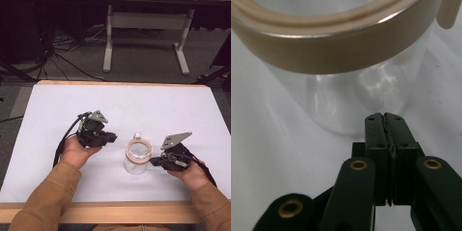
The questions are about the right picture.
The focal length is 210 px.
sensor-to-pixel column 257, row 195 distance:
13.3 cm
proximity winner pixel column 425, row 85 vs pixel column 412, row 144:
pixel column 412, row 144
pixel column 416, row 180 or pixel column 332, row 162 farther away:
pixel column 332, row 162
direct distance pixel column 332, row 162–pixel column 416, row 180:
7.3 cm
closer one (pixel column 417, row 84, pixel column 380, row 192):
pixel column 380, row 192
